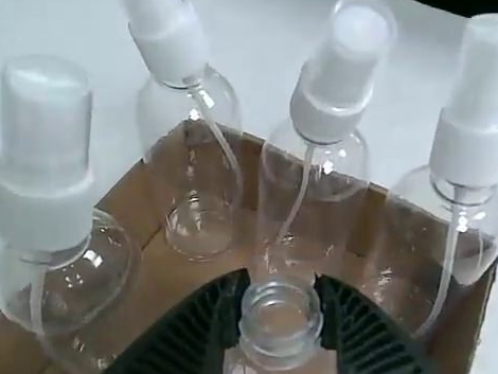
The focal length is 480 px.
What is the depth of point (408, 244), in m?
0.169
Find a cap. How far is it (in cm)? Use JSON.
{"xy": [41, 212], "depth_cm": 11.6}
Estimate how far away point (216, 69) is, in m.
0.335
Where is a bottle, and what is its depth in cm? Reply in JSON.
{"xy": [190, 127], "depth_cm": 17.8}
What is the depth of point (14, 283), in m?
0.138
